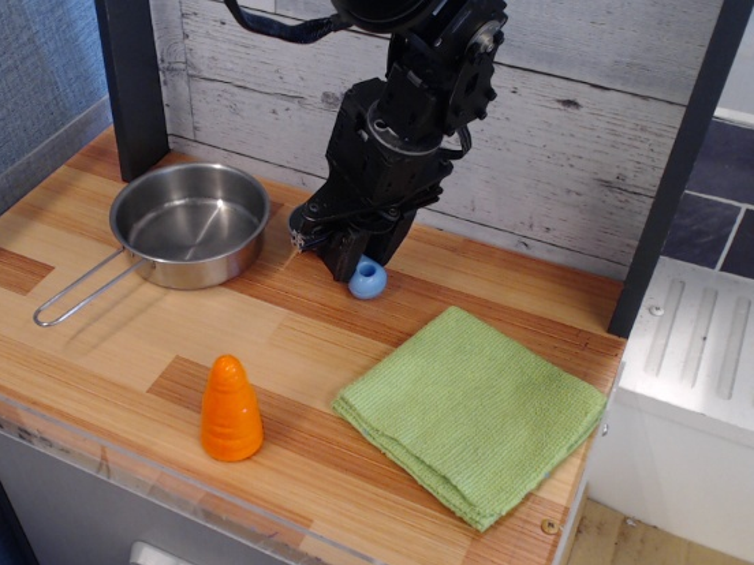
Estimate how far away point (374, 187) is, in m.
0.431
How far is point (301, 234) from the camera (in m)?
0.442
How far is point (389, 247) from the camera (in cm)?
48.7
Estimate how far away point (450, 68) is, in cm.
35.8
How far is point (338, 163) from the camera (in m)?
0.450
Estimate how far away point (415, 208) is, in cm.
46.8
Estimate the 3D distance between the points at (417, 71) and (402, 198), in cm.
8.1
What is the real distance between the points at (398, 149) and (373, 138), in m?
0.014
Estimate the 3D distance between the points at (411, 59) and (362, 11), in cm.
10.1
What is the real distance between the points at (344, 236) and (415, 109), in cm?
8.5
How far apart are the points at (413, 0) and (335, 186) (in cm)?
16.4
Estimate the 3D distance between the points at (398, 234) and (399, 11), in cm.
19.8
